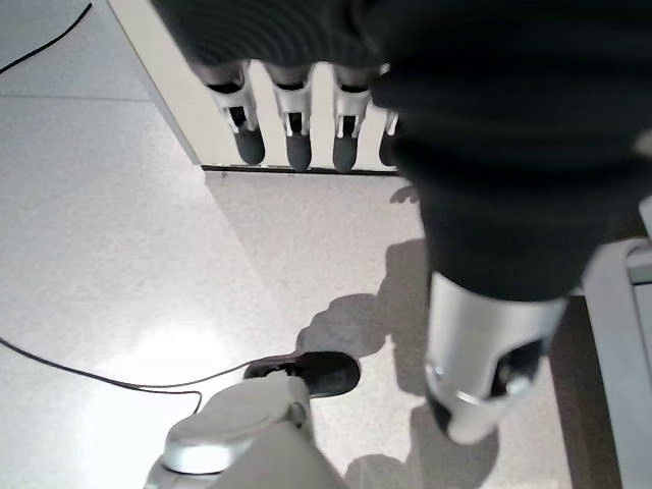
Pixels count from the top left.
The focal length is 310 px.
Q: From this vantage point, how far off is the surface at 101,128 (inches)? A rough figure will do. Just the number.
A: 25
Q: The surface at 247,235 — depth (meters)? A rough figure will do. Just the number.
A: 0.60
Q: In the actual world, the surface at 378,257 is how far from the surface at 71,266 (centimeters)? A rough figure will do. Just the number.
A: 55
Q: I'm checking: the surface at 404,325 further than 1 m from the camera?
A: No.
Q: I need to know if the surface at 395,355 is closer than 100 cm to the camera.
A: Yes.
